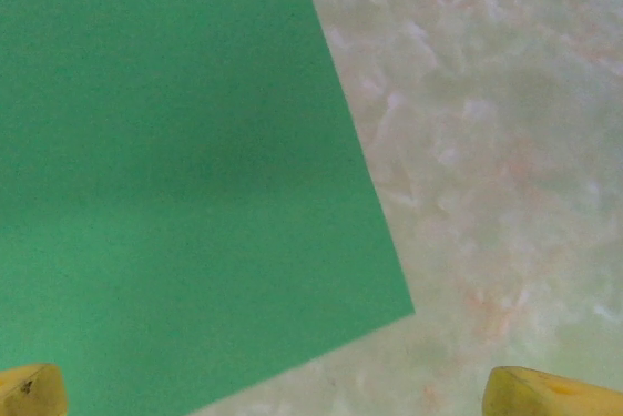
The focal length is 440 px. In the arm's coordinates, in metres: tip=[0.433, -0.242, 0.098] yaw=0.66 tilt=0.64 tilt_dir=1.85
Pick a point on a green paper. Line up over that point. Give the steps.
Green paper: pixel (149, 213)
Where the gripper would land: (219, 314)
Error right in the picture ≈ -0.028 m
Error up in the picture ≈ 0.038 m
Picture right, in the arm's axes = (cos(yaw), sin(yaw)) = (cos(0.66), sin(0.66)) = (0.790, 0.613)
Picture up, in the arm's axes = (-sin(yaw), cos(yaw)) = (-0.613, 0.790)
Move = error right · picture right + error up · picture up = -0.028 · (0.790, 0.613) + 0.038 · (-0.613, 0.790) = (-0.045, 0.013) m
Goal = tip + move = (0.433, -0.242) + (-0.045, 0.013) = (0.388, -0.229) m
Length of the move = √((-0.045)² + 0.013²) = 0.047 m
Lined up to begin with (within 0.02 m)? 0.047 ≥ 0.02, so no
